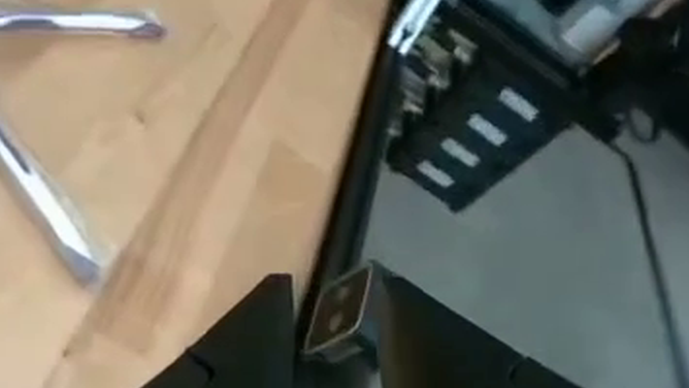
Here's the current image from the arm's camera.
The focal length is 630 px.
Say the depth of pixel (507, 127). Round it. Approximately 72 cm.
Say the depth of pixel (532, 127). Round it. Approximately 71 cm.
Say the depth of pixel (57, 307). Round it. Approximately 27 cm.
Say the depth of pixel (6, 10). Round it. Approximately 34 cm.
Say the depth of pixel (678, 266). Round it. Approximately 273 cm.
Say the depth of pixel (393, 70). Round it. Approximately 55 cm.
